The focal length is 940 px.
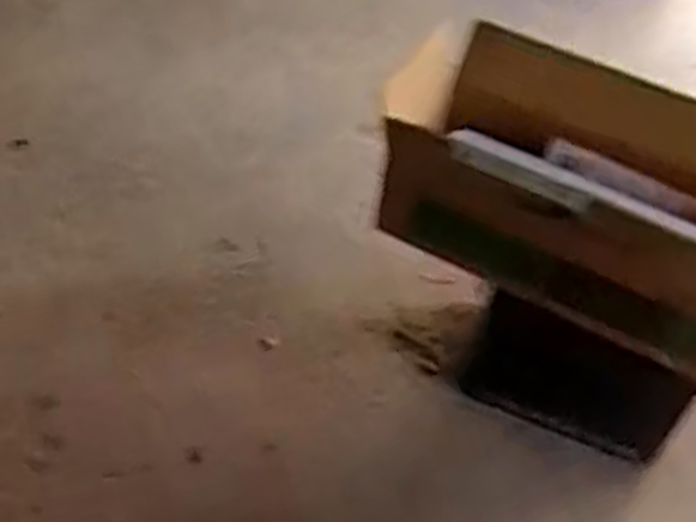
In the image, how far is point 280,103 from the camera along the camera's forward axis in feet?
4.442

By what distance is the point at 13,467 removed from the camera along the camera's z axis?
0.979 m

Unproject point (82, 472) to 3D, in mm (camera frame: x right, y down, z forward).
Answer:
(-284, 225, 988)

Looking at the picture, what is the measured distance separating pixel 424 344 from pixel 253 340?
20.1 cm

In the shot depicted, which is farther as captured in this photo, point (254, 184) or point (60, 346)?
point (254, 184)

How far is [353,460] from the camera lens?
1.019 metres

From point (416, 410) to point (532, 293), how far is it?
0.705 ft

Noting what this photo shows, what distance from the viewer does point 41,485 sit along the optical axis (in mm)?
973

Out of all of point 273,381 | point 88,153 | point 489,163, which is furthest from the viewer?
point 88,153

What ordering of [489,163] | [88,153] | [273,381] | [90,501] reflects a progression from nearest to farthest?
[489,163], [90,501], [273,381], [88,153]

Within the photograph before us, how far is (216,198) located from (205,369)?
0.830 ft

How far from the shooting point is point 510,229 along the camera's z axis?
871 millimetres

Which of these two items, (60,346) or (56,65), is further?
(56,65)

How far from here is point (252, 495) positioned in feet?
3.261

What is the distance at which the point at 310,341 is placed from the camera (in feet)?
3.652

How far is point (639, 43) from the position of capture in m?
1.502

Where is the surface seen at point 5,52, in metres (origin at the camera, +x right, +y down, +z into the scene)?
(-0.499, -0.304, 1.333)

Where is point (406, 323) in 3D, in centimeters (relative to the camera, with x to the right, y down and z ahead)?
(6.9, 7.5, 111.7)

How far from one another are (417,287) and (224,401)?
273 mm

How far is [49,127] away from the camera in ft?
4.070

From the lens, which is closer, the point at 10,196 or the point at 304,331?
the point at 304,331

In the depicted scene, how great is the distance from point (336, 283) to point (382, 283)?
57 millimetres

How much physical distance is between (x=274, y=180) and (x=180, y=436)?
392 mm
